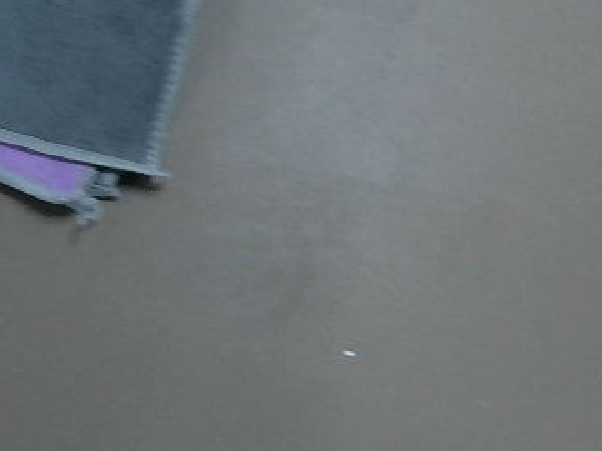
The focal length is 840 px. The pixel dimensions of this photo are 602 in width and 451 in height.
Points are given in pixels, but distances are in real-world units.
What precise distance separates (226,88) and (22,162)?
0.097m

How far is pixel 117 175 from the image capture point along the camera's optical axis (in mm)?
350

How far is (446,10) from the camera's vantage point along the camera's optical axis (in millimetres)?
417

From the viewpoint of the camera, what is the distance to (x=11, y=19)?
0.358 meters

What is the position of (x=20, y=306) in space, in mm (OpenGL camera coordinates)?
(-113, -32, -330)

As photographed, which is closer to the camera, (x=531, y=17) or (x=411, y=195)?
(x=411, y=195)

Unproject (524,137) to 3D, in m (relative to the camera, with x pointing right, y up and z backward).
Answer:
(0.101, 0.040, -0.405)

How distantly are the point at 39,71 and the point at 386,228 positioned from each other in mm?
163

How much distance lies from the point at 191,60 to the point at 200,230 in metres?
0.079

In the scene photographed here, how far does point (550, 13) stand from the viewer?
0.429 meters

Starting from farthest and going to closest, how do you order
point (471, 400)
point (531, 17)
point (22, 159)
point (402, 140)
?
point (531, 17), point (402, 140), point (471, 400), point (22, 159)

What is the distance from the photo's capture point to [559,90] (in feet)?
1.369

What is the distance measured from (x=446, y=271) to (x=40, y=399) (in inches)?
7.14

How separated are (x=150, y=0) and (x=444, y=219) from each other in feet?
0.530

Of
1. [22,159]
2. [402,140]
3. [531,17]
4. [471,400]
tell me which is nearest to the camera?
[22,159]

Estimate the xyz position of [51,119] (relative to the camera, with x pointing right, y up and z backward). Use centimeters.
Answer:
(-10.3, 4.4, -34.6)

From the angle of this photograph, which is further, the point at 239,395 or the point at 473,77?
the point at 473,77

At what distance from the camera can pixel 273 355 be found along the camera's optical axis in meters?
0.347

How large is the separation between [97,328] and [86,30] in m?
0.129

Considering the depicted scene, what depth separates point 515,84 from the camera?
1.355ft

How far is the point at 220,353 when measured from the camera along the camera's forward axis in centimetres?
34.3

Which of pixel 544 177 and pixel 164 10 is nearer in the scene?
pixel 164 10

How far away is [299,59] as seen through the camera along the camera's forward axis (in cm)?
39.2
